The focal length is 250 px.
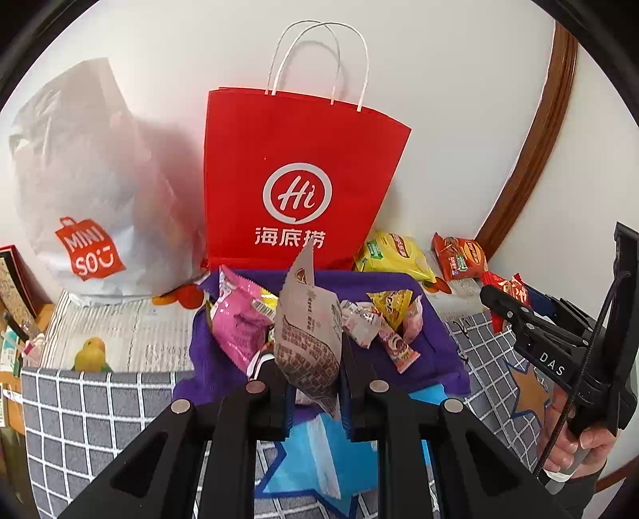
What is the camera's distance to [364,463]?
166 mm

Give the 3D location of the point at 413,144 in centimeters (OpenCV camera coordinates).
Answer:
(17.7, -23.8, 36.9)

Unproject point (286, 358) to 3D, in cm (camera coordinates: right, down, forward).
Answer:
(-1.0, 2.8, 8.0)

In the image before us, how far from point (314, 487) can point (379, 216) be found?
464 mm

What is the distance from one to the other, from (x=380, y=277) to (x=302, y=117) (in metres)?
0.28

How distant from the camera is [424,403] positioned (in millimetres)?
71

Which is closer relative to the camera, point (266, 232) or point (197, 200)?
point (266, 232)

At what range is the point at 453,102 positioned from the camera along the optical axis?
307 millimetres

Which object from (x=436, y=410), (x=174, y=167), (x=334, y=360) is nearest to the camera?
(x=436, y=410)

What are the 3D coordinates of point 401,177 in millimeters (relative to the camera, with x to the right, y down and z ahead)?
(163, -189, 419)

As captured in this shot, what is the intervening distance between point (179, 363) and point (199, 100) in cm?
34.1

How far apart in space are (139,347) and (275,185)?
0.865ft

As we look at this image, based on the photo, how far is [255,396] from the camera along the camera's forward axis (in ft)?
0.24

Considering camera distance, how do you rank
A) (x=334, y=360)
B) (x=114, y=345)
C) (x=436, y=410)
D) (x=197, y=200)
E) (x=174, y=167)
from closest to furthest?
1. (x=436, y=410)
2. (x=334, y=360)
3. (x=114, y=345)
4. (x=174, y=167)
5. (x=197, y=200)

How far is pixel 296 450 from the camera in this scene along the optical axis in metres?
0.21

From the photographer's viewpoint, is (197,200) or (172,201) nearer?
(172,201)

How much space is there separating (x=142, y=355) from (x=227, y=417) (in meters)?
0.26

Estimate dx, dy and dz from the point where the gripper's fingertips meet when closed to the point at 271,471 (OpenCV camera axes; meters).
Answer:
(-0.043, 0.159, 0.055)

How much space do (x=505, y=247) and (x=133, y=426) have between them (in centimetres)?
85.1

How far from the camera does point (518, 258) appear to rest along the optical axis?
494mm

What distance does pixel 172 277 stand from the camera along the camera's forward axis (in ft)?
0.99

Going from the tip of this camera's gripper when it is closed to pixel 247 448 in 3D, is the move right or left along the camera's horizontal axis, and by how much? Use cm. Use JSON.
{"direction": "left", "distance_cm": 1.8}

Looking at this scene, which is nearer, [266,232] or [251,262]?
[266,232]

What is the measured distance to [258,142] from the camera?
0.22 metres

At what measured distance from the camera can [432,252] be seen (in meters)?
0.58

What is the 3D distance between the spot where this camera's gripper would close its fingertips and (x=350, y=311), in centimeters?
21.5

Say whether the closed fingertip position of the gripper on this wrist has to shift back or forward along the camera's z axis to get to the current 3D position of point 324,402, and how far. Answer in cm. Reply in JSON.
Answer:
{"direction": "back", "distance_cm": 3.5}
